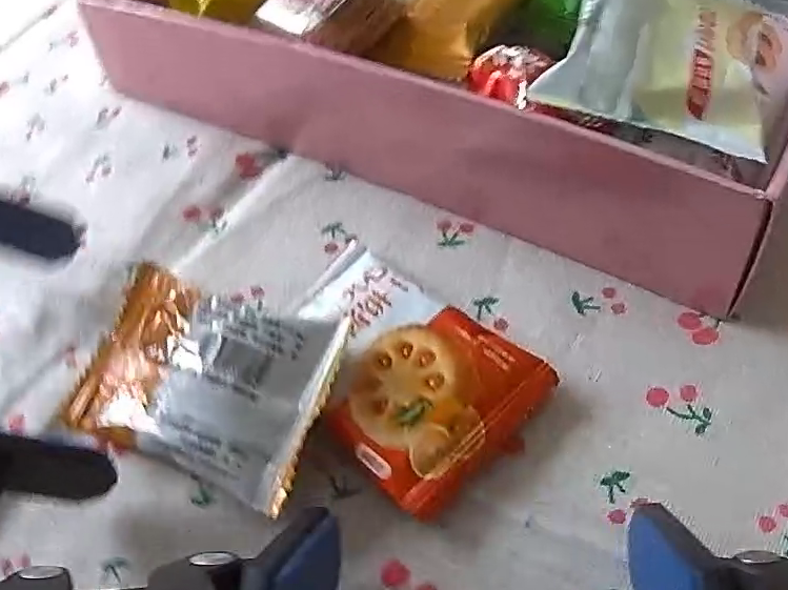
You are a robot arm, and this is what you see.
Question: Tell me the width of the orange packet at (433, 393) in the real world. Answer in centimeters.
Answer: My estimate is 4.3 centimeters.

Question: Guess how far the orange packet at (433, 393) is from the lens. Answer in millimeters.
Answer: Roughly 180 millimeters from the viewpoint.

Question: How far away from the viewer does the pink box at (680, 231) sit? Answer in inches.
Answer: Estimated at 7.6 inches.

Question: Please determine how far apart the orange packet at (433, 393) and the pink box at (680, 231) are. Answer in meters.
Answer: Looks like 0.073 meters.

